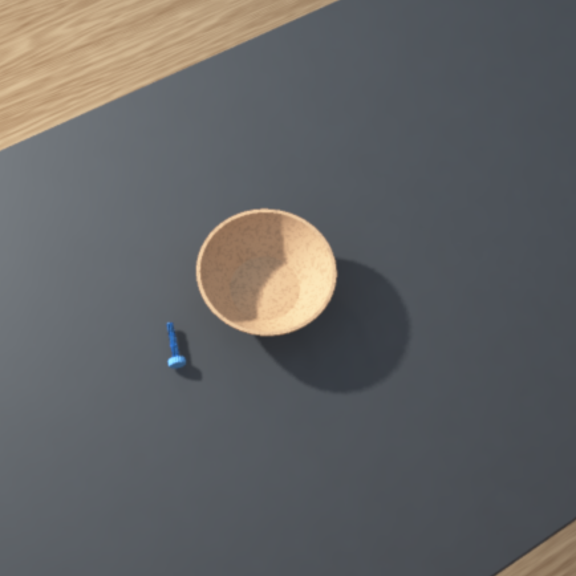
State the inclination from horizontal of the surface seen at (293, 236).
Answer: 55 degrees
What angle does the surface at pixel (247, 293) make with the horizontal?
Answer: 0 degrees
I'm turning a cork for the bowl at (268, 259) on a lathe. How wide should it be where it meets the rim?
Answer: 111 millimetres
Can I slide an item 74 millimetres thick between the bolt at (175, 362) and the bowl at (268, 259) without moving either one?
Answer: no
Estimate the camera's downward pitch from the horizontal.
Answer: 65 degrees
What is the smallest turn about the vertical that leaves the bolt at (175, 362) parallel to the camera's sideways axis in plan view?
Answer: 76 degrees
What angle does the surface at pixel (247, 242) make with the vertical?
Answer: 40 degrees
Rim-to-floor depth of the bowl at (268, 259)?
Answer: 36 millimetres
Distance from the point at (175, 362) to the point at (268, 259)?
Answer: 127 millimetres
